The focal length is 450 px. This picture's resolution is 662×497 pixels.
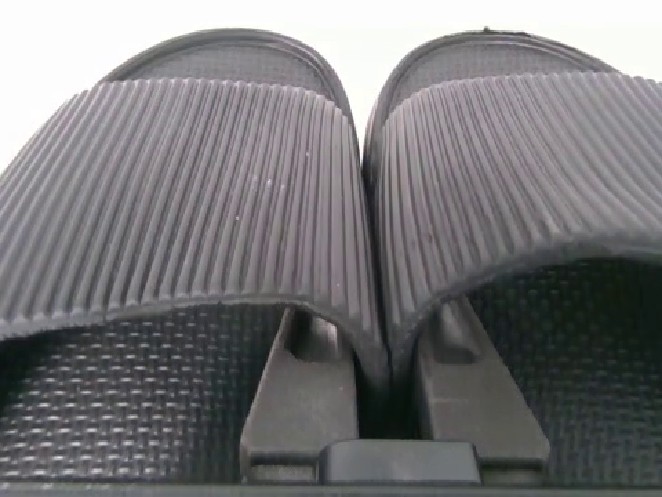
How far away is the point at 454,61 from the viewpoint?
14.6cm

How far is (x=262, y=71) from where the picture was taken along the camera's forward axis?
14.0cm

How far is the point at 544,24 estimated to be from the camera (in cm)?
31.9

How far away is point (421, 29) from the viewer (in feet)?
1.06

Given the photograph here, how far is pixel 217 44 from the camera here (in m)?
0.14

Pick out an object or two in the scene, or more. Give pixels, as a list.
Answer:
- black slippers (215, 180)

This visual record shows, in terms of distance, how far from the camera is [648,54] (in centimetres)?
33.3
